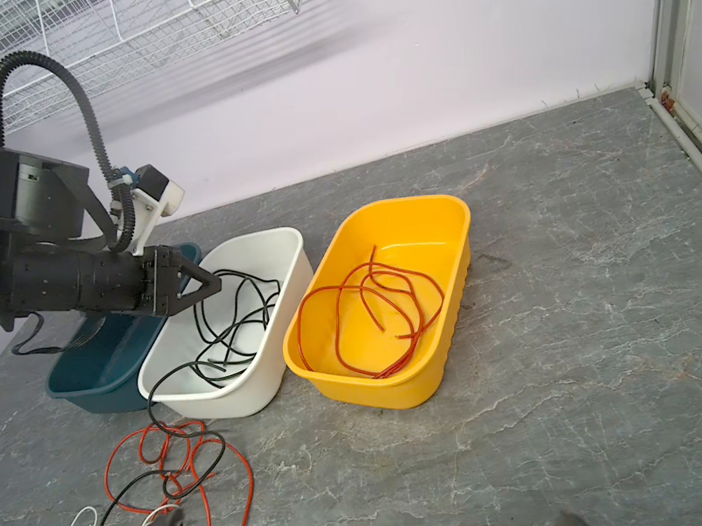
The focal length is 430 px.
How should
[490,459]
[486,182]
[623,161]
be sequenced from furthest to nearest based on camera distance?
[486,182] → [623,161] → [490,459]

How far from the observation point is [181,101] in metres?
0.79

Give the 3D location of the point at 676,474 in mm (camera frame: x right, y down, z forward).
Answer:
(231, 141, 288)

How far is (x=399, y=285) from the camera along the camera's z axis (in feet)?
1.70

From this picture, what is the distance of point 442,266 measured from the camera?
51.1 centimetres

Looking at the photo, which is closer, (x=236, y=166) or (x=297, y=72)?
(x=297, y=72)

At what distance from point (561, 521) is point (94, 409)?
60.5cm

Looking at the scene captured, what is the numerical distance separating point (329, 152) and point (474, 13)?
0.31 meters

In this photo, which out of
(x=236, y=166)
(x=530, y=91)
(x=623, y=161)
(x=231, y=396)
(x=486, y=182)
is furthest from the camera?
(x=236, y=166)

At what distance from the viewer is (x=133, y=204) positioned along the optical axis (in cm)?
45.2

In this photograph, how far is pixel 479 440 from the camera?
0.36 meters

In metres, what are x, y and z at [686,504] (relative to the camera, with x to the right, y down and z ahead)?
(0.228, 0.154, 0.274)

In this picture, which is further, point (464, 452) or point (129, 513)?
point (129, 513)

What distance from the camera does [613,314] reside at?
39.1cm

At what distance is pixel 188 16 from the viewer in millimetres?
566

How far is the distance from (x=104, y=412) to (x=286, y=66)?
0.55m

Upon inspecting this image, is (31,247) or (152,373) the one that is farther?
(152,373)

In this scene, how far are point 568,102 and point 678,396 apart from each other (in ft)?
1.67

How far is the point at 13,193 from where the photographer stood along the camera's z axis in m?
0.35

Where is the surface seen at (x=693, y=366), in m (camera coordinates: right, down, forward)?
(0.277, 0.079, 0.333)

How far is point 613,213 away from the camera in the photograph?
47.4cm

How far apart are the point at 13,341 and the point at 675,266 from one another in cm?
103.1

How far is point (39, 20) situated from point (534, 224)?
800 mm
